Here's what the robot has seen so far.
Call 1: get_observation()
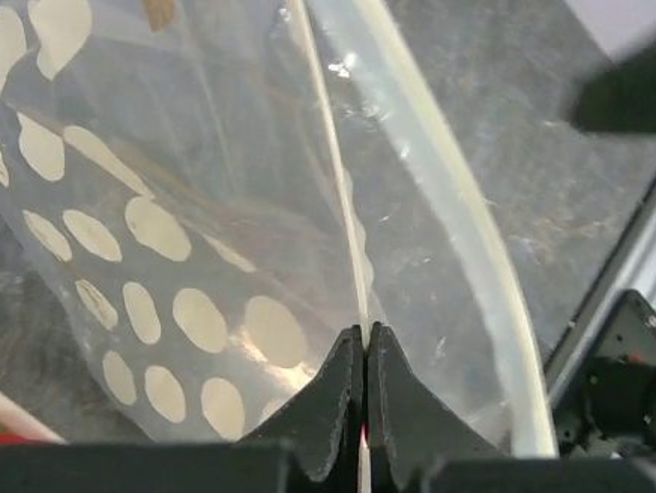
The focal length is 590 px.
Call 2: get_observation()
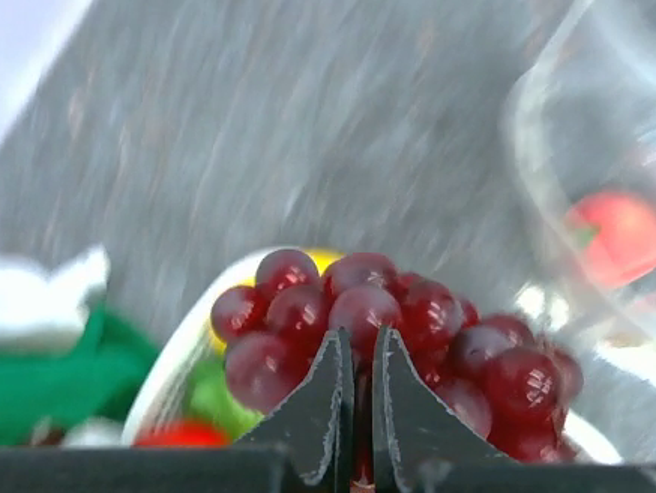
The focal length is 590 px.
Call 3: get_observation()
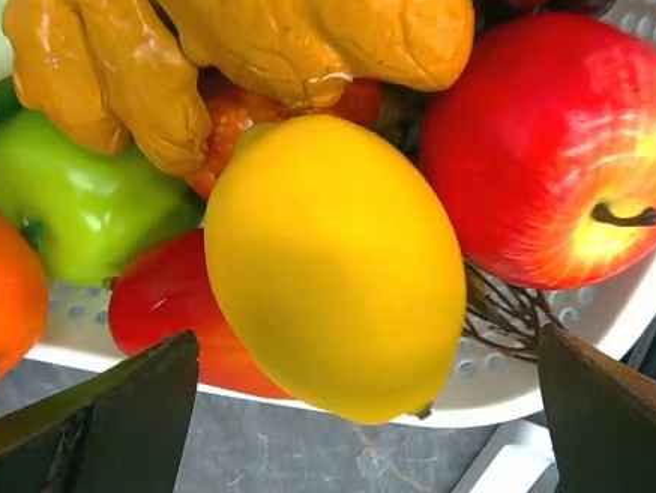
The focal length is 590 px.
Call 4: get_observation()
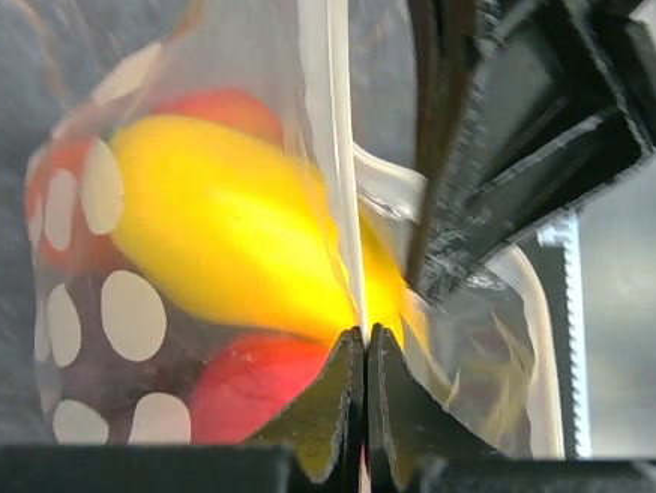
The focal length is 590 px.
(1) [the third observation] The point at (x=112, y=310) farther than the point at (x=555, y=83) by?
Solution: The distance from the camera to the point at (x=112, y=310) exceeds that to the point at (x=555, y=83) by 6.4cm.
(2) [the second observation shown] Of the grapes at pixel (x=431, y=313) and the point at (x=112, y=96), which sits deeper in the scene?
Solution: Of the two, the grapes at pixel (x=431, y=313) and the point at (x=112, y=96), the farther is the point at (x=112, y=96).
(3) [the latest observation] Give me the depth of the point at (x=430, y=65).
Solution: The camera sees the point at (x=430, y=65) at a depth of 16.2cm.
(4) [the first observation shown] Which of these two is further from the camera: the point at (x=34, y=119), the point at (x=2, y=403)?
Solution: Of the point at (x=34, y=119) and the point at (x=2, y=403), the one farther from the camera is the point at (x=34, y=119).
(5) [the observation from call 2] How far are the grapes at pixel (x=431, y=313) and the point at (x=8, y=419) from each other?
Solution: In the real scene, the grapes at pixel (x=431, y=313) and the point at (x=8, y=419) are separated by 22.5cm, point to point.
